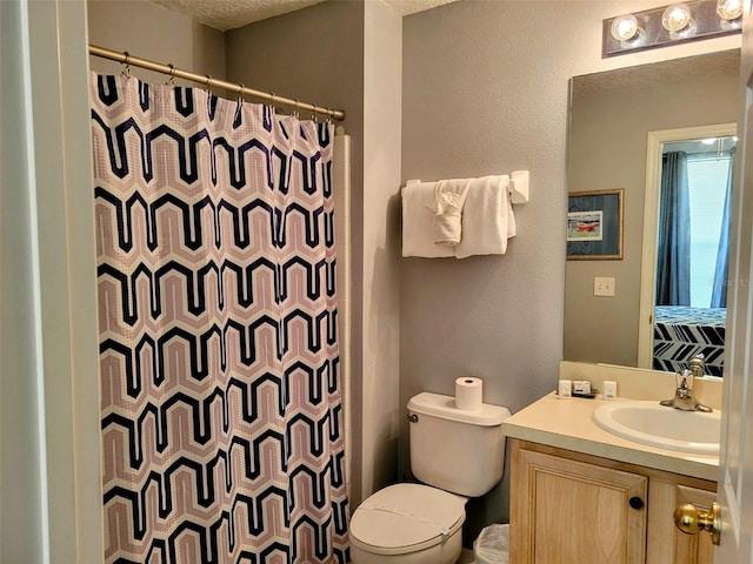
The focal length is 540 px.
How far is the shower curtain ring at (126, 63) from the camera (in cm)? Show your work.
Opposite edges: (124, 51), (126, 77)
Actual span ≈ 7.7 cm
Apparent span = √((126 − 124)² + (77 − 51)²) = 26 px
Depth = focal length × actual span ÷ apparent span = 540 × 7.7 ÷ 26 = 159.9 cm
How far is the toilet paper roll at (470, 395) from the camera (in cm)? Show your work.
Opposite edges: (468, 376), (468, 410)
Actual span ≈ 13.9 cm
Apparent span = 410 − 376 = 34 px
Depth = focal length × actual span ÷ apparent span = 540 × 13.9 ÷ 34 = 220.8 cm
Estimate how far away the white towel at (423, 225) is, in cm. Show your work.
Opposite edges: (428, 182), (428, 258)
Actual span ≈ 32.8 cm
Apparent span = 258 − 182 = 76 px
Depth = focal length × actual span ÷ apparent span = 540 × 32.8 ÷ 76 = 233.1 cm
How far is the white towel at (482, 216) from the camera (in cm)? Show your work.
Opposite edges: (485, 176), (485, 255)
Actual span ≈ 32.1 cm
Apparent span = 255 − 176 = 79 px
Depth = focal length × actual span ÷ apparent span = 540 × 32.1 ÷ 79 = 219.4 cm
